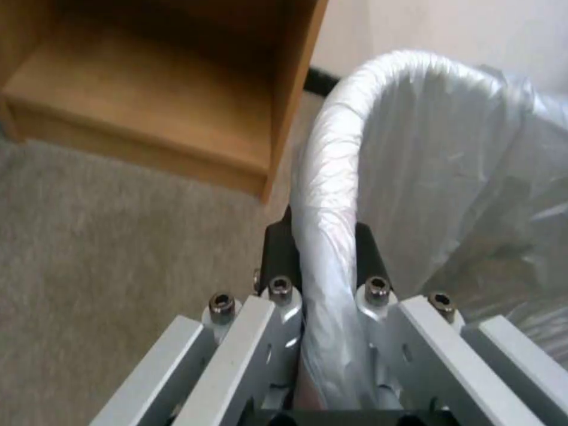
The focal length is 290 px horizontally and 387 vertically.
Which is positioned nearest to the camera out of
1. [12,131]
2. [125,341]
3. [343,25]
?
[125,341]

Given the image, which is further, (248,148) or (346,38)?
(346,38)

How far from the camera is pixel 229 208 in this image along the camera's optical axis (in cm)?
49.9

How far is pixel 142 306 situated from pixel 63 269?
10.7 centimetres

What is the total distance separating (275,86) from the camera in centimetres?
52.5

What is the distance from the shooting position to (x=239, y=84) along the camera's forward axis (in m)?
0.56

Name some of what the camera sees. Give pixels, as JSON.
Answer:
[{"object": "bag", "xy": [334, 176]}]

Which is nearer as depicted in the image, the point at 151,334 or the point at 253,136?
the point at 151,334

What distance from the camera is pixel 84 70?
45.6cm

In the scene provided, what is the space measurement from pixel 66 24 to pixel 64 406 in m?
0.45

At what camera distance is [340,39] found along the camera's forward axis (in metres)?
0.69

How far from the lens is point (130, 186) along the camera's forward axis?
18.14 inches

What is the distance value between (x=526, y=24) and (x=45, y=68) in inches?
38.04

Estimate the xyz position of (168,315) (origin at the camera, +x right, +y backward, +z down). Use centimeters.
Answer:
(-15.6, -39.6, 10.4)

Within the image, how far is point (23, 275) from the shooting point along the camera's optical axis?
1.189 ft

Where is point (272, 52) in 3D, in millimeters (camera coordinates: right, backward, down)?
(-24, -632, -262)

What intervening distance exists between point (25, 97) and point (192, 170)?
0.23 m

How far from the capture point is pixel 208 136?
475 millimetres
